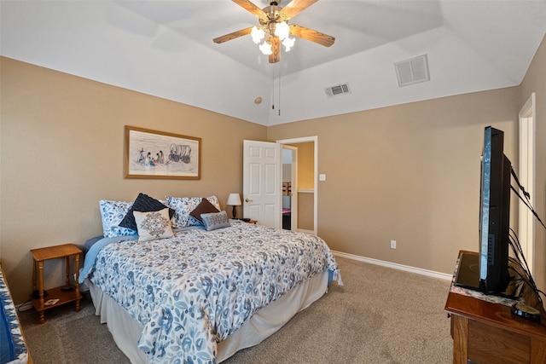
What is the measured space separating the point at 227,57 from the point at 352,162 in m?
2.55

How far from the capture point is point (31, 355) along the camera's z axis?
1830mm

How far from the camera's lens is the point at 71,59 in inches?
103

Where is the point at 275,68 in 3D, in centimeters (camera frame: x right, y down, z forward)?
(5, -179, 388)

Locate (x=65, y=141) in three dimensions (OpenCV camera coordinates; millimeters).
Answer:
(-2268, -447, 2686)

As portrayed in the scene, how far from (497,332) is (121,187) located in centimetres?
358

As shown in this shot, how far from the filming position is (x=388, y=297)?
2.80m

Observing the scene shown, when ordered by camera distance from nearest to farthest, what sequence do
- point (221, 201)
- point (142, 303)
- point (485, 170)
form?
point (485, 170)
point (142, 303)
point (221, 201)

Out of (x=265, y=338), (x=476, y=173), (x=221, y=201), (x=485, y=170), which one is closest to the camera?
(x=485, y=170)

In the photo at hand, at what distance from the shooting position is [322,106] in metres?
4.32

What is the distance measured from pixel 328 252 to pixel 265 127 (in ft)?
10.6

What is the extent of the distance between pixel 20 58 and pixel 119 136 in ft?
3.57

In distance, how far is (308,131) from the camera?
4.66 metres

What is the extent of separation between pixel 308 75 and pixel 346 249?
2.97m

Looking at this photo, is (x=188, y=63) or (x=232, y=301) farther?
(x=188, y=63)

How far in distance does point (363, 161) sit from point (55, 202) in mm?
4111

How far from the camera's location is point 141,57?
2961 mm

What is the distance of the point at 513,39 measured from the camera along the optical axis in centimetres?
210

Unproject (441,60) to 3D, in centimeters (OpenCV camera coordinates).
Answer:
(206, -149, 301)

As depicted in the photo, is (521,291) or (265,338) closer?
(521,291)

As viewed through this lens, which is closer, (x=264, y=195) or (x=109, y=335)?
(x=109, y=335)

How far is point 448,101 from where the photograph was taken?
333cm

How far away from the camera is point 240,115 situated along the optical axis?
4.59 metres
